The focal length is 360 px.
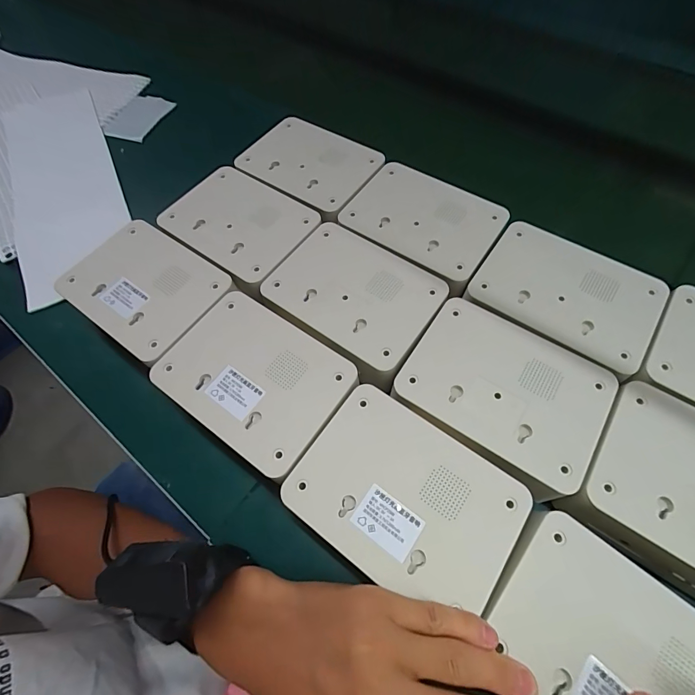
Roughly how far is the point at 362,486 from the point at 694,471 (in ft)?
0.71

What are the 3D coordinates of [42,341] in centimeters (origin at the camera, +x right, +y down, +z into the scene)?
(-30.5, -0.6, 36.0)

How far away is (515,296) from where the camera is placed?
300mm

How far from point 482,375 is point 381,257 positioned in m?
0.13

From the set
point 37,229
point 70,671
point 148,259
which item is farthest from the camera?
point 37,229

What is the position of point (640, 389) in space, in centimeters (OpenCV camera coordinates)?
(21.4, 3.1, 26.3)

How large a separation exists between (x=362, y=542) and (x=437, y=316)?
0.18m

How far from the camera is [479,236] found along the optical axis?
1.078ft

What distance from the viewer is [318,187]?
0.36m

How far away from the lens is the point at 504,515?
23.0cm

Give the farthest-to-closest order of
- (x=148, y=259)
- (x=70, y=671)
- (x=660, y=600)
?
(x=148, y=259) → (x=70, y=671) → (x=660, y=600)

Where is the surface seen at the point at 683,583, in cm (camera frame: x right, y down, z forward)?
(21.6, 15.2, 23.1)

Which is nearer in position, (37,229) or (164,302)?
(164,302)

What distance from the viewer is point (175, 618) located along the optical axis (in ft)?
0.64

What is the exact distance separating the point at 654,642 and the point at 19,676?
37.3 centimetres

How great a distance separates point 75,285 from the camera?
322 millimetres

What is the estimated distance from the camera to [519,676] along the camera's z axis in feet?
0.62

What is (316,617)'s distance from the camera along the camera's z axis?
19.8cm

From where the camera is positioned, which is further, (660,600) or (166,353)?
(166,353)

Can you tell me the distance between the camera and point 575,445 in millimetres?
247

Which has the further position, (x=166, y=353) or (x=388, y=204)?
(x=388, y=204)

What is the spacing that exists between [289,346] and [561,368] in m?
0.21

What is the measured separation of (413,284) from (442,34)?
0.56 meters
